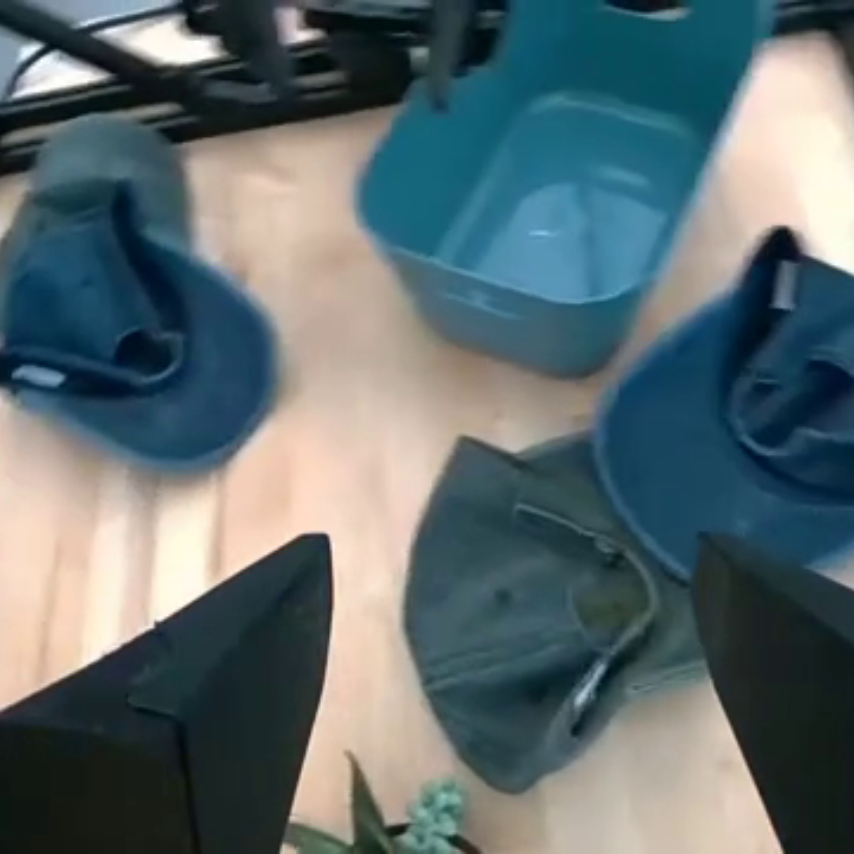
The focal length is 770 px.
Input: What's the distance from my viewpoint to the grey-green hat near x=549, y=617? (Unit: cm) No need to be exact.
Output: The camera is 44 cm from the grey-green hat near x=549, y=617.
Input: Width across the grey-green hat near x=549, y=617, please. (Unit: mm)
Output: I'd put it at 144 mm.
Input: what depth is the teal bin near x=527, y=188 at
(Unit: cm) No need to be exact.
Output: That's 59 cm.
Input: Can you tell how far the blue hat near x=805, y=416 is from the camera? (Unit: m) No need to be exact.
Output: Roughly 0.47 m.
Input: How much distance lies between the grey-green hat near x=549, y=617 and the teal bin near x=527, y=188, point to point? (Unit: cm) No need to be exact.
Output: Looks like 33 cm.
